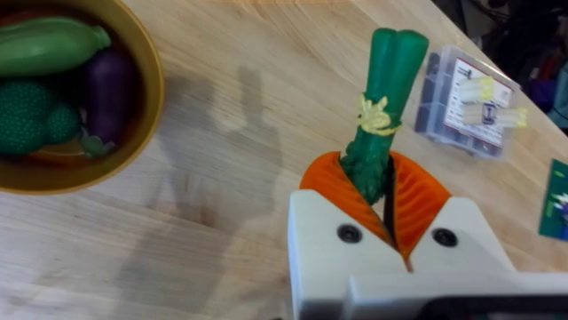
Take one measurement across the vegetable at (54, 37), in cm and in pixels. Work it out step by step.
Real size: about 3.9 cm
Endpoints: (53, 18), (56, 72)
Apparent size = sqrt((56 - 53)^2 + (72 - 18)^2) = 54 px
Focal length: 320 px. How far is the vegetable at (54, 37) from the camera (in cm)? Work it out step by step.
Distance from the camera = focal length * real size / apparent size = 320 * 3.9 / 54 = 23.1 cm
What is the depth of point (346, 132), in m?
0.429
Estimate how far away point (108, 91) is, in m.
0.265
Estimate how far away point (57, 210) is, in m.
0.283
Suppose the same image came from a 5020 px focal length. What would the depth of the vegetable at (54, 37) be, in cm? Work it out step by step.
Distance from the camera = focal length * real size / apparent size = 5020 * 3.9 / 54 = 362.6 cm
